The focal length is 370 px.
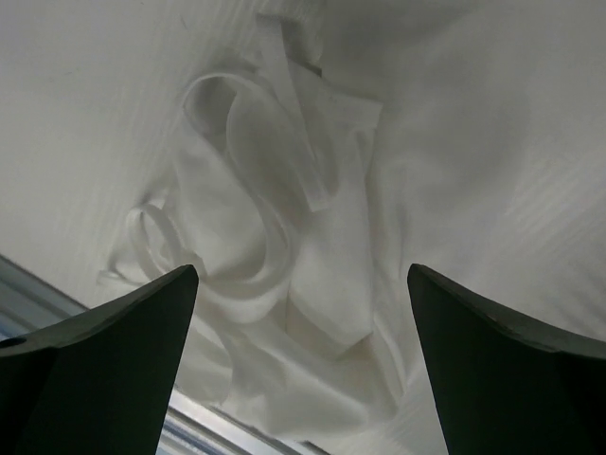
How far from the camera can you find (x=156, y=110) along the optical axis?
0.176m

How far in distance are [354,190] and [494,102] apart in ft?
0.222

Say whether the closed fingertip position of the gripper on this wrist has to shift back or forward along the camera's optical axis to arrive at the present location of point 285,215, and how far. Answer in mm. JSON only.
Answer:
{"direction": "forward", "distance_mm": 37}

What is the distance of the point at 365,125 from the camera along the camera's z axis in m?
0.161

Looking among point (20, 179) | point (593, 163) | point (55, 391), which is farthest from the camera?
point (20, 179)

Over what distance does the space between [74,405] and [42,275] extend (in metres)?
0.205

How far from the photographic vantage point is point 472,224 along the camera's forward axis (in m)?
0.171

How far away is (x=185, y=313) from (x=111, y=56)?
0.123m

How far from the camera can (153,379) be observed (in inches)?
4.36

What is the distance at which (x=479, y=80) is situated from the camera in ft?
0.478

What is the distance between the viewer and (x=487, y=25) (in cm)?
13.8

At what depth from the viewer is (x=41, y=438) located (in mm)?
68

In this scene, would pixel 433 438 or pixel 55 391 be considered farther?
pixel 433 438

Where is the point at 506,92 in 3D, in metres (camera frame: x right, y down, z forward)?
(0.081, -0.056, 0.146)

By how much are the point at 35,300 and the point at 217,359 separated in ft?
0.508

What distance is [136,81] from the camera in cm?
17.1

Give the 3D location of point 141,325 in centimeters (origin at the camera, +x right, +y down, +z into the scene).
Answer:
(-4.5, 2.6, 10.3)

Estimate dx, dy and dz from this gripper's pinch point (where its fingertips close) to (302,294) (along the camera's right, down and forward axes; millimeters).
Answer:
(0, 17, 56)

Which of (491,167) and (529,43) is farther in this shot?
(491,167)

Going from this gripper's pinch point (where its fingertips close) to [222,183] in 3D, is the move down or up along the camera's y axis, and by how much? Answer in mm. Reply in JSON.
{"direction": "up", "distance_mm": 42}

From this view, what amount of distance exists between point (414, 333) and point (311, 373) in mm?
65

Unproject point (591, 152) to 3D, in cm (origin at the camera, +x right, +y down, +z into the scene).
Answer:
(11.7, -3.3, 15.0)

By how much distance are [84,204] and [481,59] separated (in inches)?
8.26

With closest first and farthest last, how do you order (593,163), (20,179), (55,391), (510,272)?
(55,391) < (593,163) < (510,272) < (20,179)

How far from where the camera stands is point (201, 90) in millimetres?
168

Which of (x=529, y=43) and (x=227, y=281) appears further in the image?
(x=227, y=281)

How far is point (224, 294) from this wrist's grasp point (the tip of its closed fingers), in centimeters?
4.9
